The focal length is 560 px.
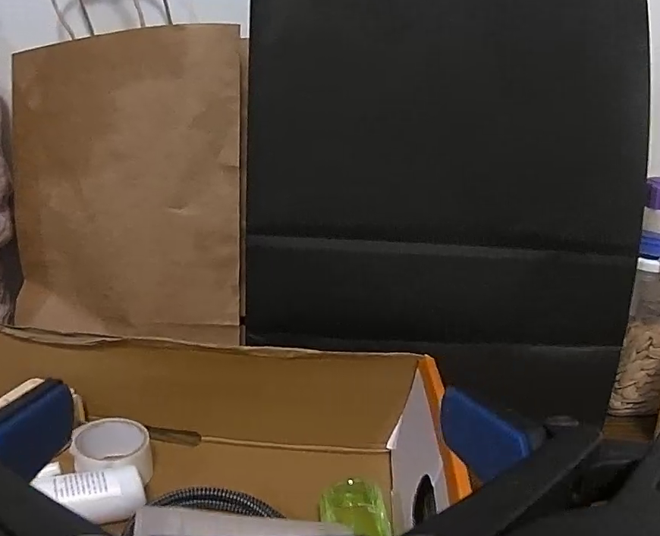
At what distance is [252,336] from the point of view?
1.174 ft

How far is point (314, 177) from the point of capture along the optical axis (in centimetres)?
33.1

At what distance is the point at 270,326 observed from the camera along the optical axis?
1.165ft

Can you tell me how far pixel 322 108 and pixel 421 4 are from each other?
87mm

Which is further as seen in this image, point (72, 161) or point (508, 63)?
point (72, 161)

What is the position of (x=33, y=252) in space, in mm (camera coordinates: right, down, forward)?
(-245, -12, 422)

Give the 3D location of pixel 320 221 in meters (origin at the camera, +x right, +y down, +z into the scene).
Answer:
(-0.006, -0.028, 0.337)

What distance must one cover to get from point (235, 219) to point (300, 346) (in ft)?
0.329

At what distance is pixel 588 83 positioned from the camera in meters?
0.300

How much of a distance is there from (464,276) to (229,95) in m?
0.200

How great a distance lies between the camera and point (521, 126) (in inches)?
12.31

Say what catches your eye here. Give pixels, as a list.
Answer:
- dark braided cable [213, 501]

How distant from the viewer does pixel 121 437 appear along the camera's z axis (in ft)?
0.995

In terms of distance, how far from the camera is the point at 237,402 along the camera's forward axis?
0.331 meters

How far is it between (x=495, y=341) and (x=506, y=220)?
3.03 inches

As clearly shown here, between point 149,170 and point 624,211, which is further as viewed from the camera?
point 149,170

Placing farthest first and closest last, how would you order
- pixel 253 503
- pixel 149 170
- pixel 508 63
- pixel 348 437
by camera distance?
pixel 149 170 → pixel 348 437 → pixel 508 63 → pixel 253 503

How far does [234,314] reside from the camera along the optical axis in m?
0.395
